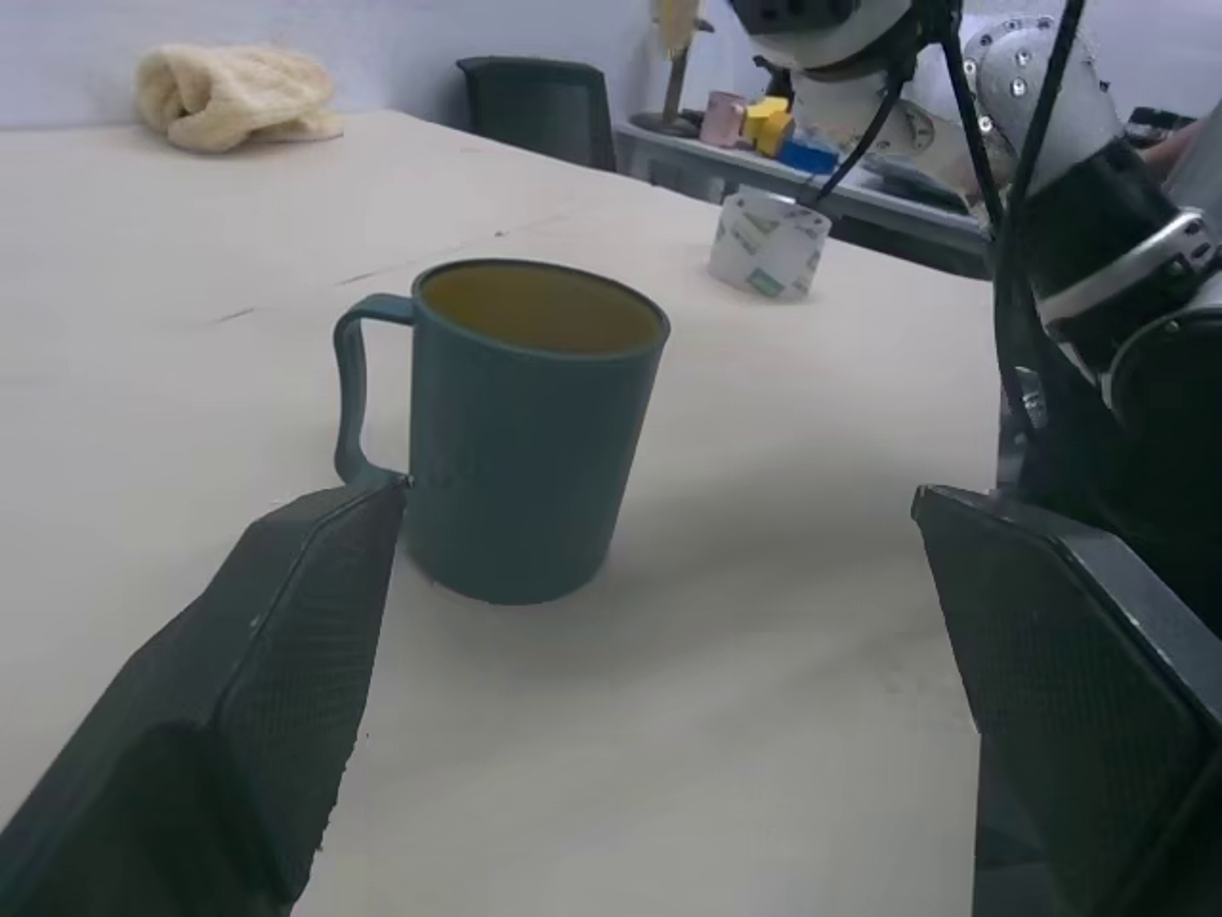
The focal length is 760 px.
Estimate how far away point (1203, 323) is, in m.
0.26
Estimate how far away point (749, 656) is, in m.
0.25
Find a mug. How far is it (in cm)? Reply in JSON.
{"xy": [537, 358], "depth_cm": 21.0}
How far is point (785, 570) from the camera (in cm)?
28.9
